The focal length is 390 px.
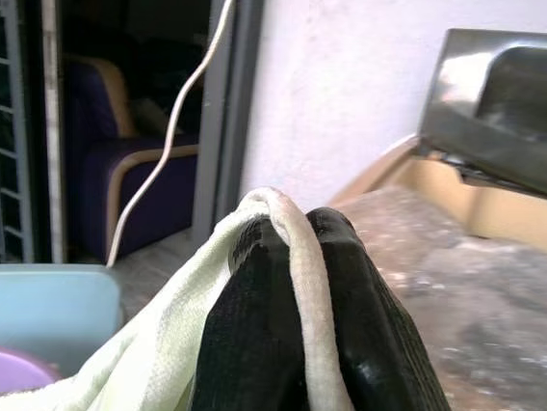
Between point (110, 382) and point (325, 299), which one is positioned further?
point (110, 382)

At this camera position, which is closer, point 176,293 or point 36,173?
point 176,293

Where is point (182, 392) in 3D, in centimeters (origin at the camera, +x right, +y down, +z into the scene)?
(-2.0, 4.1, 8.4)

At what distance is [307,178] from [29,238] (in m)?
0.94

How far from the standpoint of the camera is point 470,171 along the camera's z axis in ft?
1.54

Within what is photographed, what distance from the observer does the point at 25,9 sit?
0.96 m

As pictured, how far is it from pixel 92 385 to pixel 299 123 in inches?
25.15

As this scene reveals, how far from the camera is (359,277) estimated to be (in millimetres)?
65

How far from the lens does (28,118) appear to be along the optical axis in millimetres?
1047

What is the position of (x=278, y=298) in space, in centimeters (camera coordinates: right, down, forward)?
(0.1, 1.5, 6.2)

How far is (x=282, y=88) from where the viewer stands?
0.71 m

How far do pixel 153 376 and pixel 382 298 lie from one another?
0.06 metres

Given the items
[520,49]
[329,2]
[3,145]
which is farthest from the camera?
[3,145]

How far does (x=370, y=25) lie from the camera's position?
59.9cm

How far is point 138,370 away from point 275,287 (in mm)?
51

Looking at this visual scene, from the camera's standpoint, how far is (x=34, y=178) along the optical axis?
1127mm

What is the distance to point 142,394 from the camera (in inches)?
3.41

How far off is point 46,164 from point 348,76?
966 millimetres

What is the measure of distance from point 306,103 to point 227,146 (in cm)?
17.8

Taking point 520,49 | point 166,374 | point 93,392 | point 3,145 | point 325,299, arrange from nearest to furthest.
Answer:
point 325,299, point 166,374, point 93,392, point 520,49, point 3,145

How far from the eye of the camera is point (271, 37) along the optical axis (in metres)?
0.69

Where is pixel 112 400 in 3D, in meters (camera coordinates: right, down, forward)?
(-0.042, 0.050, 0.099)

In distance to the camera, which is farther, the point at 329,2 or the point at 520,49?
the point at 329,2
